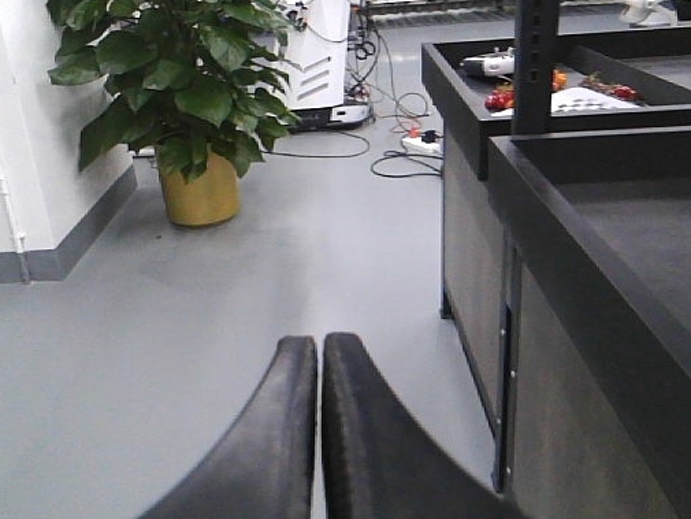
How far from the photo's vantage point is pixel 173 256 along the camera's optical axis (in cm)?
237.4

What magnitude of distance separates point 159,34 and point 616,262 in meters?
1.958

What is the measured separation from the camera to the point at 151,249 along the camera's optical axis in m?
2.439

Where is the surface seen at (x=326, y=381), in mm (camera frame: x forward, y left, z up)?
(103, 3, -18)

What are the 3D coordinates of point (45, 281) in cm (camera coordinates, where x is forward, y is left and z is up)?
(226.0, 101.3, -7.4)

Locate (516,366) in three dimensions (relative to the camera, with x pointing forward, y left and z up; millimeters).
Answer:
(1116, -272, -170)

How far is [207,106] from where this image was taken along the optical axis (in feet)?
7.104

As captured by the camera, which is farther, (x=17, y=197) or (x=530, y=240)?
(x=17, y=197)

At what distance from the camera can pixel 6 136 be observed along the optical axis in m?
2.040

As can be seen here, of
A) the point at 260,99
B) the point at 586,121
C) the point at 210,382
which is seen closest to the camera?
the point at 586,121

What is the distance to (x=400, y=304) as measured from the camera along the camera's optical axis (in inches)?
80.17

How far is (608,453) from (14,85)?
190.2 centimetres

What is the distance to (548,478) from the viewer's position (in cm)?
99.7

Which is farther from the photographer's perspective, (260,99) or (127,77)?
(260,99)

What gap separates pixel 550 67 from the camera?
38.25 inches

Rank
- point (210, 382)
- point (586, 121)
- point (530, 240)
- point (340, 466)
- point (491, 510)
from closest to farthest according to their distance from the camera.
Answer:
point (491, 510)
point (340, 466)
point (530, 240)
point (586, 121)
point (210, 382)

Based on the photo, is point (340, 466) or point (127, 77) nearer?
point (340, 466)

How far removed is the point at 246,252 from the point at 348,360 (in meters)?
2.307

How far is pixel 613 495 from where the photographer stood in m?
0.760

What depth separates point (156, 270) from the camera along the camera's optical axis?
2.293m

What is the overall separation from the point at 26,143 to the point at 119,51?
0.411m

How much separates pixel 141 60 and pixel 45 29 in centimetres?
35.6

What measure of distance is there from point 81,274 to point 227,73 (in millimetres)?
857
